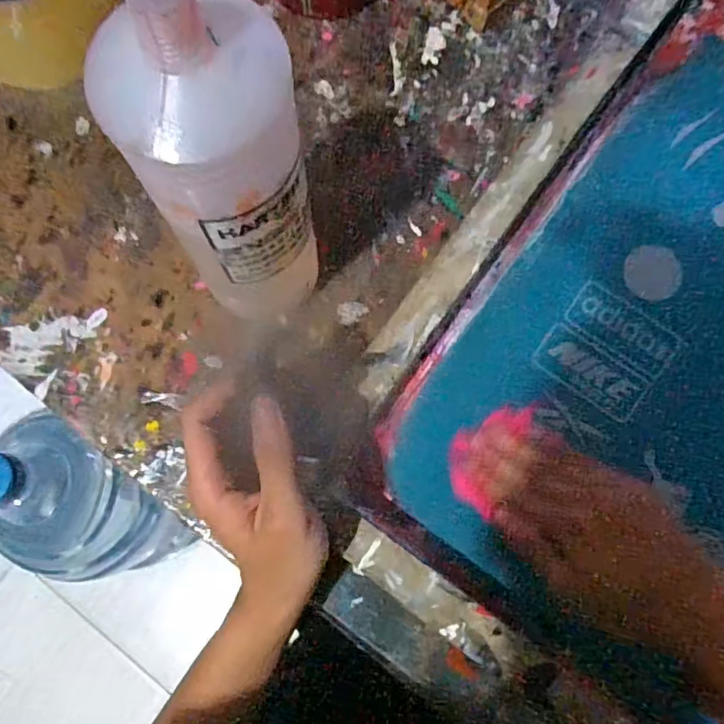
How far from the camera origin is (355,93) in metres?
0.466

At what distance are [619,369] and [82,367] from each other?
39.3cm

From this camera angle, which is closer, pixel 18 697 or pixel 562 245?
pixel 562 245

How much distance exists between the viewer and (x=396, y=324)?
37.5 centimetres

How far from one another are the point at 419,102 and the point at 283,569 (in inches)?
14.74

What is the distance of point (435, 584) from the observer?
335 mm

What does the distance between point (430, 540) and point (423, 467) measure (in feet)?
0.168

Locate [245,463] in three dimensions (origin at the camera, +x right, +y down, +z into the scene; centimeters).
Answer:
(-6.2, 5.5, 28.8)

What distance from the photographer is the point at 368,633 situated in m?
0.366

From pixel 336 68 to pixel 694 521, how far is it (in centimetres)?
43.7

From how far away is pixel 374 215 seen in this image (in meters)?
0.439

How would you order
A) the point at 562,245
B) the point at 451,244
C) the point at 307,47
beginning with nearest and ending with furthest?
the point at 451,244
the point at 562,245
the point at 307,47

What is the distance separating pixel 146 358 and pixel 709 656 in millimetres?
430

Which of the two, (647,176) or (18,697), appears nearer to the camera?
(647,176)

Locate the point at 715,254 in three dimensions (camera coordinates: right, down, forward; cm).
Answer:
(26.6, -7.9, 43.5)

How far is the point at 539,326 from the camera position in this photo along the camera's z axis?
0.419m

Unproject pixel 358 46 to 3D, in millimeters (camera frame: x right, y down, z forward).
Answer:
(-4, -255, 476)

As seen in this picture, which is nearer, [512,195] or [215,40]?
[215,40]

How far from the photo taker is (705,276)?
430 mm

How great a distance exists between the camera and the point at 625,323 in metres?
0.418

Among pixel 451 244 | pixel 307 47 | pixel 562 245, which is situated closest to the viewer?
pixel 451 244

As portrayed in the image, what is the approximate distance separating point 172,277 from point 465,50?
0.300 metres

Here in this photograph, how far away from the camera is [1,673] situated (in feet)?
3.209
